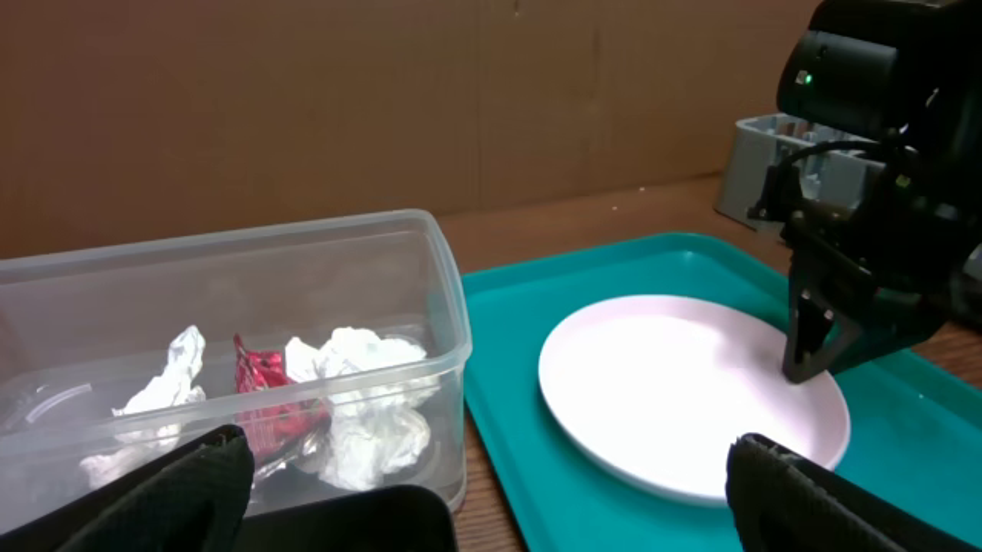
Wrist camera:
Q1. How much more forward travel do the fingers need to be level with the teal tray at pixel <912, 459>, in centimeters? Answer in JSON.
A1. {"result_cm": 14.0}

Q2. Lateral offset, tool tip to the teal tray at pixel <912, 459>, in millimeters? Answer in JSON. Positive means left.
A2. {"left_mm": -244}

